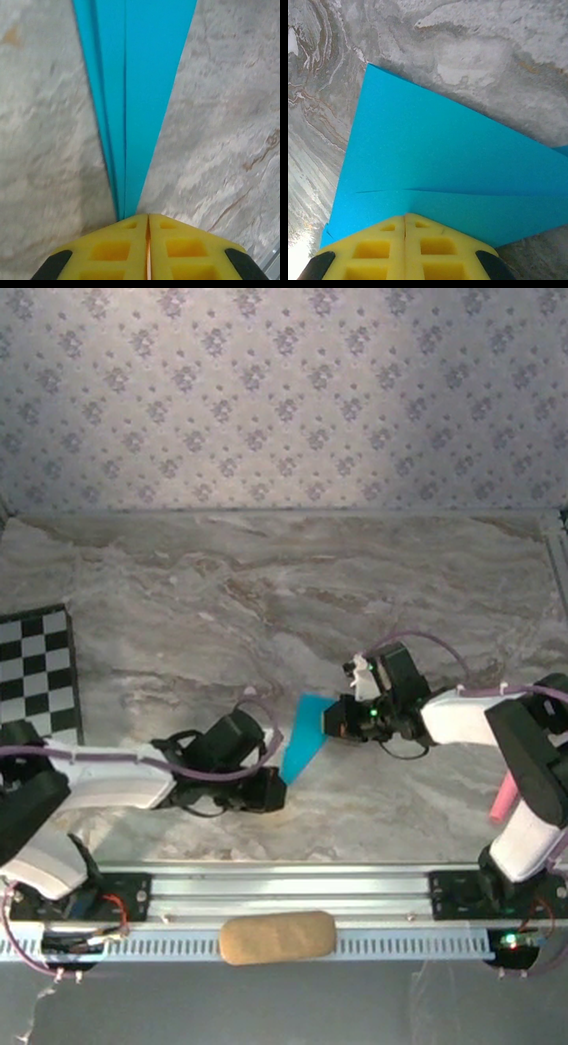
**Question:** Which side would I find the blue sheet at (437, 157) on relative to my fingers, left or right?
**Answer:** right

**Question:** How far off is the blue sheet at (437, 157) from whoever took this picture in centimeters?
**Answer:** 8.2 cm

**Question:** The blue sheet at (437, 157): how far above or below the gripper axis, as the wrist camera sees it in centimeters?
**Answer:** up: 3.1 cm

